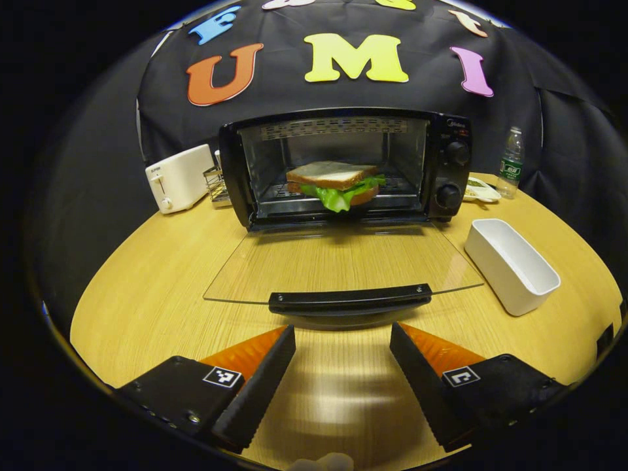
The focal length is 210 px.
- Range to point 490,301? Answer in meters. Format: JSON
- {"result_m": 0.149}
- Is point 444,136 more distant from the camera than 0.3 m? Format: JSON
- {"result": false}
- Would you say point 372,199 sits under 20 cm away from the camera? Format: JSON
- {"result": false}
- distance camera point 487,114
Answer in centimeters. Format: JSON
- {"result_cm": 41.9}
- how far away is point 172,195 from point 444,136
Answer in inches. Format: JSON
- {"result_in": 21.1}
